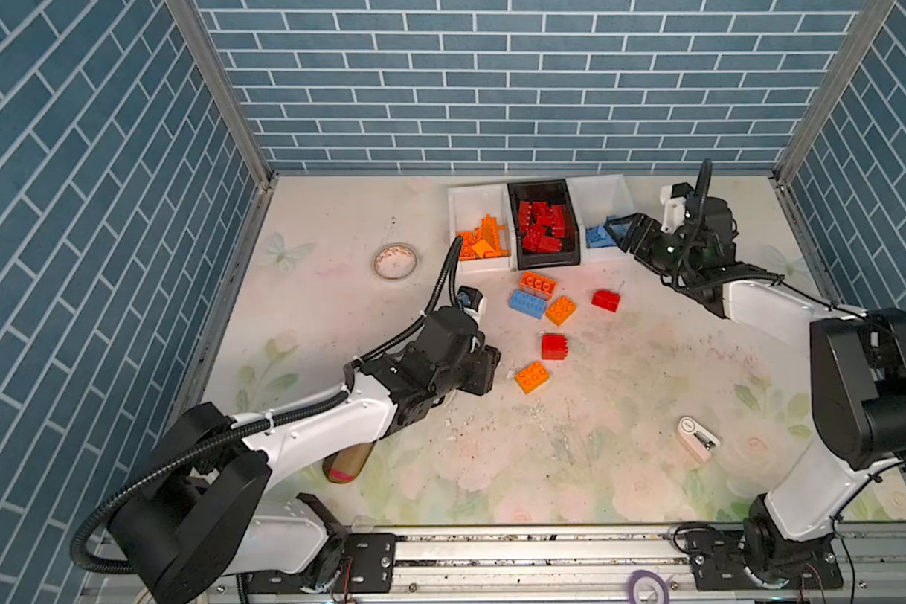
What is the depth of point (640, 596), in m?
0.727
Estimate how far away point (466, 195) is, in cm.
116.0
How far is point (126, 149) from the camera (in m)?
0.814
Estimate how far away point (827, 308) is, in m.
0.557
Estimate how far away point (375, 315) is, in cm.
101.0
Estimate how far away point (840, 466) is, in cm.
52.5
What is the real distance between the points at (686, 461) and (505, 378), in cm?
31.0
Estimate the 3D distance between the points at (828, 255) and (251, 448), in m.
1.117
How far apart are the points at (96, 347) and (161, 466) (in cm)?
46.6
